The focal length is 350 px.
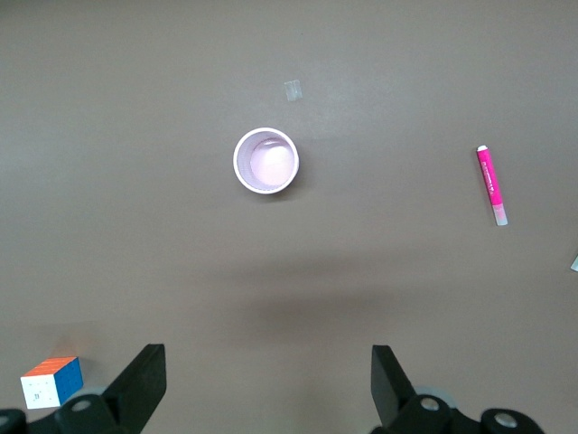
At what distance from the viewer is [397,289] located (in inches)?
23.28

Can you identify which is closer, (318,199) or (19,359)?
(318,199)

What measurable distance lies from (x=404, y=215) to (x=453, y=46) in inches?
10.59

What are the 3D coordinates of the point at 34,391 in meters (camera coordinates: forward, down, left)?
(0.594, 0.292, 0.439)

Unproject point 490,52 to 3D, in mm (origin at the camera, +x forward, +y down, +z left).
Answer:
(529, -256, -303)

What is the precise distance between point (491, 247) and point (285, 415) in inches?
18.38

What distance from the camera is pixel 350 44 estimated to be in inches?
21.28

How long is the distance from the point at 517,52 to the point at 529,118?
10.1 cm

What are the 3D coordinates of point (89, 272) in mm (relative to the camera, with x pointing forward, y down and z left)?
(624, 93, 363)

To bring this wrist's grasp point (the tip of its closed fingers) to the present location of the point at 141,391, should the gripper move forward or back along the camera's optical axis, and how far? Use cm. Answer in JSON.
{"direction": "back", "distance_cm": 3.8}

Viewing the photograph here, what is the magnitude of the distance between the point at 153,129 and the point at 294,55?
0.852 feet

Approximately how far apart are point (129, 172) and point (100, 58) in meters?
0.189

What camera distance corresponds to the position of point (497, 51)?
528 mm

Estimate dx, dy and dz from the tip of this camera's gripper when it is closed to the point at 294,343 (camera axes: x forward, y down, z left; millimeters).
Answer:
(453, 153, -16)

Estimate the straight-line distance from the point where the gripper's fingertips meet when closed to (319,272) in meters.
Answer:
0.436

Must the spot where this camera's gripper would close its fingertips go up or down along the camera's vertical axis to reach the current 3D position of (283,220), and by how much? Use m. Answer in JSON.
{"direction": "up", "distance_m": 0.064}

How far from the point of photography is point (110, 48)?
1.856 ft

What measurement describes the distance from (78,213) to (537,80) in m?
0.782

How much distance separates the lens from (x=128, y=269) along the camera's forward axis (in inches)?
24.34

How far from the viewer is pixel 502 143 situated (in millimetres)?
547

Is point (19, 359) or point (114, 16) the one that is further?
point (19, 359)

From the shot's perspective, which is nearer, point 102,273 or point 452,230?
point 452,230

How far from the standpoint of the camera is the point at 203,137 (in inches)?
22.70

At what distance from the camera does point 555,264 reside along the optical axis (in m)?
0.568

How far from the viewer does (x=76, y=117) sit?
58.6cm
